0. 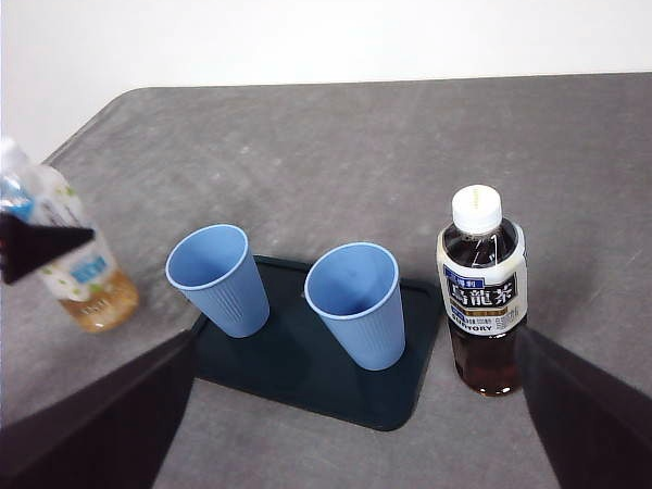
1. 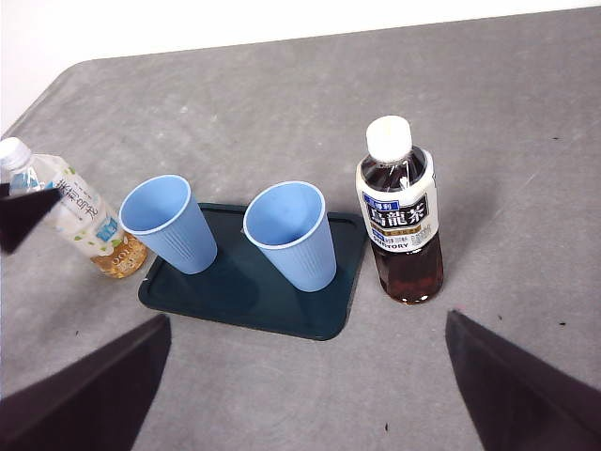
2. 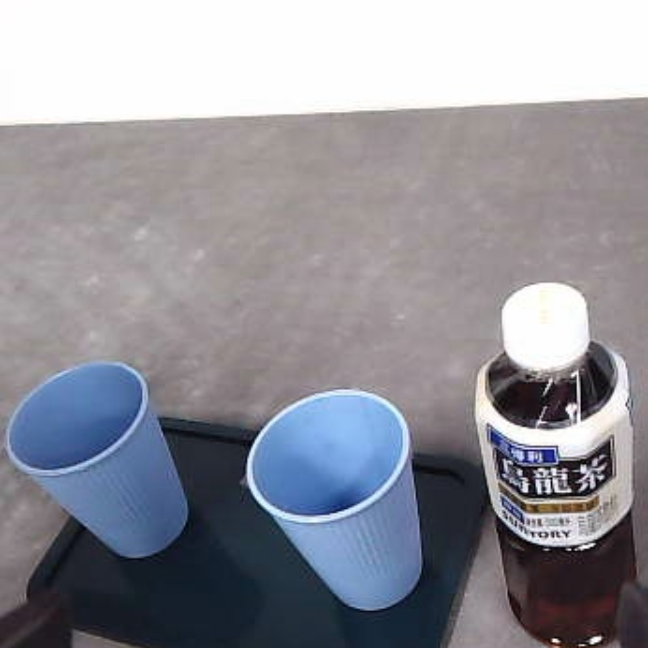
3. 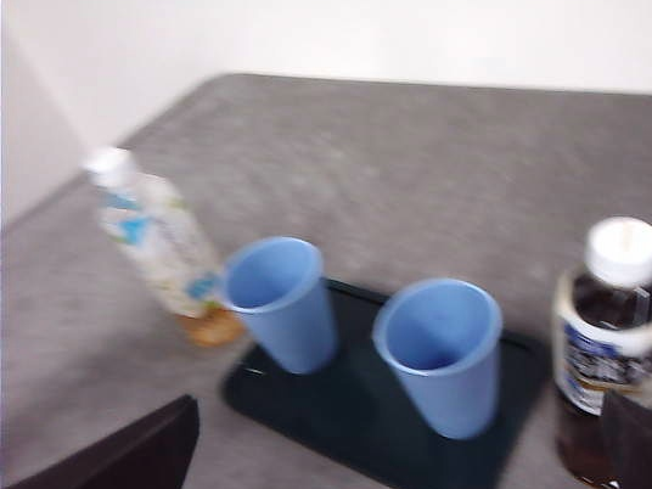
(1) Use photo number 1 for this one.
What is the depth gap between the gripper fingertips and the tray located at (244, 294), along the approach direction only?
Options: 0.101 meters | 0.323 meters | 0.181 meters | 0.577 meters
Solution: 0.323 meters
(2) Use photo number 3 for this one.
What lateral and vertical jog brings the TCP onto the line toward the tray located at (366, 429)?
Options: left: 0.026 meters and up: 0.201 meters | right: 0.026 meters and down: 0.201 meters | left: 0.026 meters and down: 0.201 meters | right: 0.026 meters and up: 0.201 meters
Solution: left: 0.026 meters and down: 0.201 meters
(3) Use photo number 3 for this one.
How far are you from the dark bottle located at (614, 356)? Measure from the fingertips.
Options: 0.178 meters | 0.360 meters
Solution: 0.178 meters
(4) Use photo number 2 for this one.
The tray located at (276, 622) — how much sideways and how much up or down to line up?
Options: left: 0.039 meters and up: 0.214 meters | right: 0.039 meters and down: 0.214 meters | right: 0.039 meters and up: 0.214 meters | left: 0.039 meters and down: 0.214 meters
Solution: left: 0.039 meters and down: 0.214 meters
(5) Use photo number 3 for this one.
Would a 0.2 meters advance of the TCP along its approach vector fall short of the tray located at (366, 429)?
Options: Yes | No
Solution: Yes
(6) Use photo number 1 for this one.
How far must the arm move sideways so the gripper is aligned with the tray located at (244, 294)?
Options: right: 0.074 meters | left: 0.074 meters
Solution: left: 0.074 meters
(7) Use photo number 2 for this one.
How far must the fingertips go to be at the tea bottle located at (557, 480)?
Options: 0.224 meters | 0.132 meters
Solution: 0.224 meters
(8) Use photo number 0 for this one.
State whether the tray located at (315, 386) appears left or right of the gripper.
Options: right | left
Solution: left
